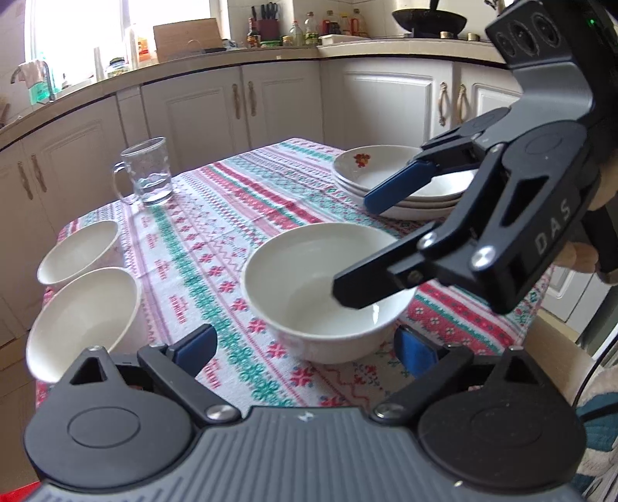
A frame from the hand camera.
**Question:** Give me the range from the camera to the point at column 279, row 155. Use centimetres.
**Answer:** The point at column 279, row 155 sits about 54.3 centimetres away.

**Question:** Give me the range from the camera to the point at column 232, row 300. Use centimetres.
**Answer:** The point at column 232, row 300 sits about 23.7 centimetres away.

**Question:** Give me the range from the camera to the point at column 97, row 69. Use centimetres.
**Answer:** The point at column 97, row 69 sits about 81.2 centimetres away.

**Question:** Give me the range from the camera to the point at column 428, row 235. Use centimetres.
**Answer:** The point at column 428, row 235 sits about 9.2 centimetres away.

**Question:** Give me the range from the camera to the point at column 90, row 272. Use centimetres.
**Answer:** The point at column 90, row 272 sits about 19.2 centimetres away.

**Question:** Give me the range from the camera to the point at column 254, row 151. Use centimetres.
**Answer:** The point at column 254, row 151 sits about 58.1 centimetres away.

